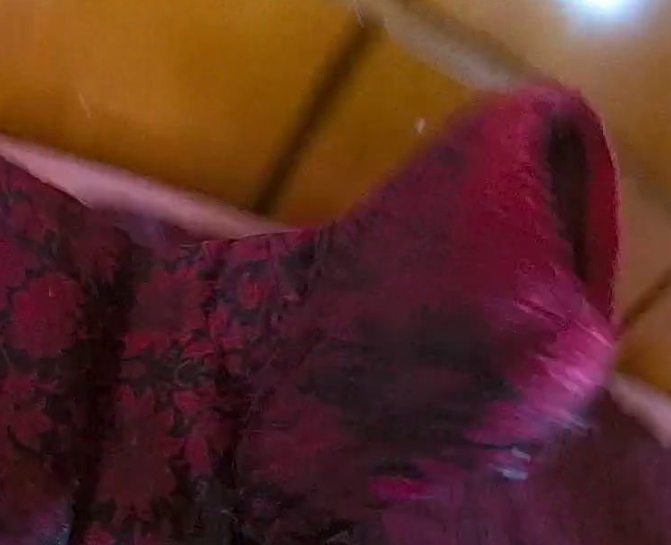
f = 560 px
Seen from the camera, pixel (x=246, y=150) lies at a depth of fifteen inches.
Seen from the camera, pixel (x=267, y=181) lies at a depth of sixteen inches.
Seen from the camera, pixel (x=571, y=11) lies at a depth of thirteen inches.
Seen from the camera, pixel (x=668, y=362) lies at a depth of twenty-five inches.
